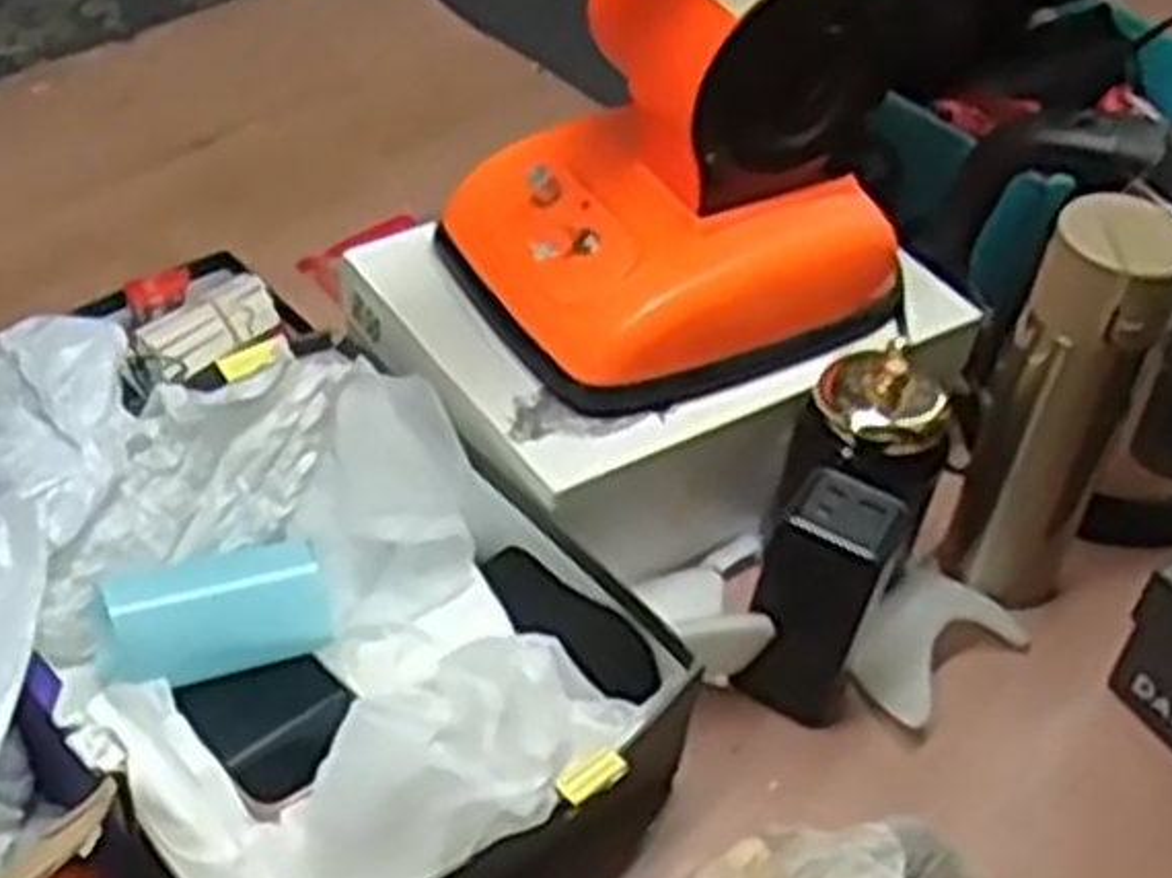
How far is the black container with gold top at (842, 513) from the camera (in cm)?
79.7
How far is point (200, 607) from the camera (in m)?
0.737
